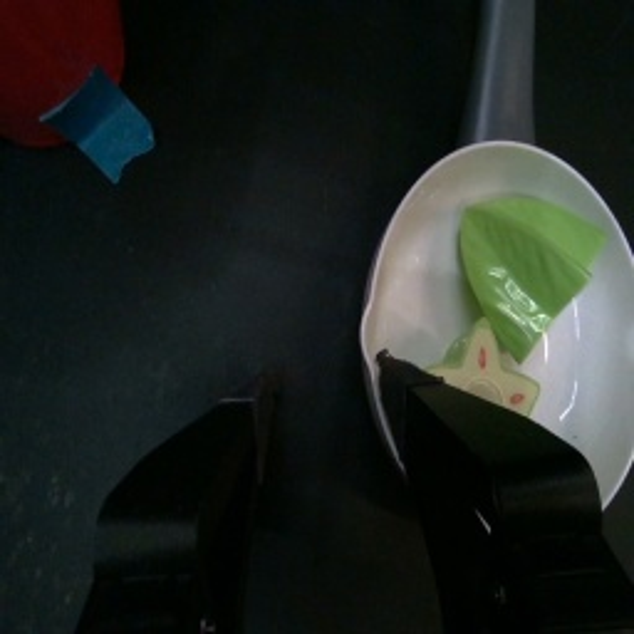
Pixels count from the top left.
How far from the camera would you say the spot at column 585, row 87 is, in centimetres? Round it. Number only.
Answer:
20
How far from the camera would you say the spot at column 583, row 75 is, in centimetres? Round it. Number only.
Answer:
20
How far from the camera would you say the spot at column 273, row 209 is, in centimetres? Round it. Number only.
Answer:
17
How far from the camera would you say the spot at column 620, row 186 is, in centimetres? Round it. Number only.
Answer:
20
